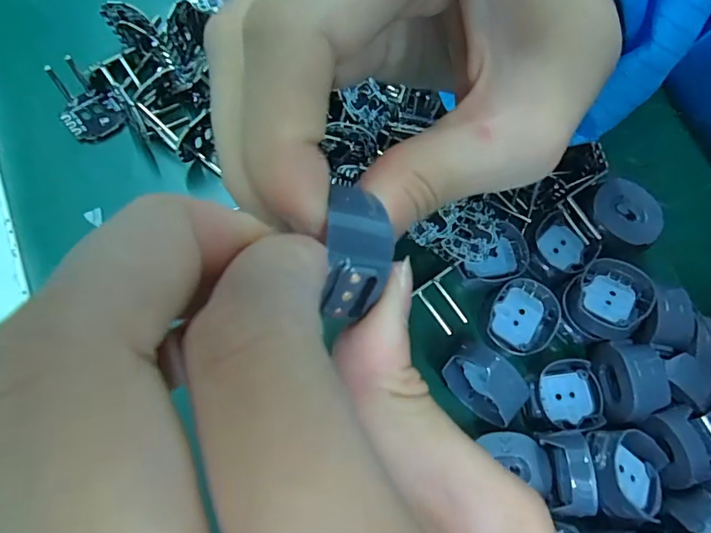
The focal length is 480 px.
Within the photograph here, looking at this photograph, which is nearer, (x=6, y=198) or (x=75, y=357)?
(x=75, y=357)

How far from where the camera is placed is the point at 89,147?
19.0cm

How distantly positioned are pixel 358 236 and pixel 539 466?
11.4 cm

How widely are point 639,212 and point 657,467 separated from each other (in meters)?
0.09

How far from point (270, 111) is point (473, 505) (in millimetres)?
72

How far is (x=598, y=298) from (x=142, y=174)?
18.2cm

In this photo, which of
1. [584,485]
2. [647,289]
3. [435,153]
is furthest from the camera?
[647,289]

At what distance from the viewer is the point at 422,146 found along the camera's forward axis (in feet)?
0.35

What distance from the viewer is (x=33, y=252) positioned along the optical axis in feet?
0.57

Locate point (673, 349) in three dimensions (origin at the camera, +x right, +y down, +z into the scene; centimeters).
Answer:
(11.3, 2.9, 16.8)

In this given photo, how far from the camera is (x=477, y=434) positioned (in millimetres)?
159

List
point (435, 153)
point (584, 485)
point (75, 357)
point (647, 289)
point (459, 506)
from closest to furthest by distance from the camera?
1. point (75, 357)
2. point (459, 506)
3. point (435, 153)
4. point (584, 485)
5. point (647, 289)

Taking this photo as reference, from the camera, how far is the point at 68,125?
0.19 m

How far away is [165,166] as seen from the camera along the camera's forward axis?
0.637 ft

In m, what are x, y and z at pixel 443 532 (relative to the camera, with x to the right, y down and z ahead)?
(0.014, 0.042, 0.075)

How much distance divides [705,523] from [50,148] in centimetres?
26.5

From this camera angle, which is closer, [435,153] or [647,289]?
[435,153]

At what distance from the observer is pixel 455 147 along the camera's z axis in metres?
0.11

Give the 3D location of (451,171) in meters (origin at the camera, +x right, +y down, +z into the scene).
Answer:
(0.022, -0.021, 0.106)

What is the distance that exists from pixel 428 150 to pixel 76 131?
15.5 centimetres

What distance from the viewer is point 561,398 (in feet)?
0.57

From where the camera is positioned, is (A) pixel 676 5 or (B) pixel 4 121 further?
(B) pixel 4 121

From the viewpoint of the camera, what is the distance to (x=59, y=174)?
0.18 m
